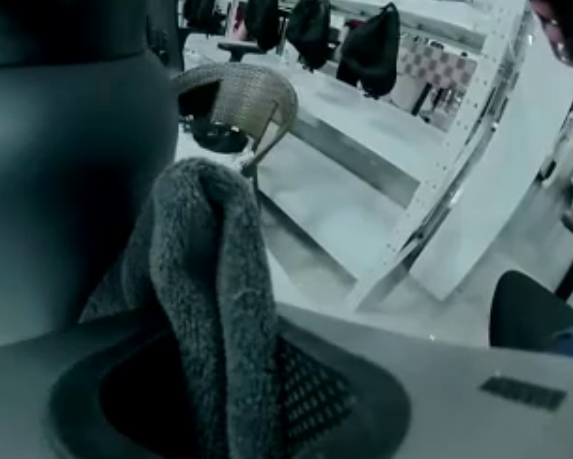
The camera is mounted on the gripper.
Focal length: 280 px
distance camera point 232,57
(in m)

approximately 1.045 meters

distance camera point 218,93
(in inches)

approximately 40.9 inches

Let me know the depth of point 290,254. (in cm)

approximately 126.0 centimeters

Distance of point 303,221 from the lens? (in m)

approximately 1.196 meters

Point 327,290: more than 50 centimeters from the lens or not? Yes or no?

yes

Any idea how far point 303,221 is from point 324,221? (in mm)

approximately 96 millimeters

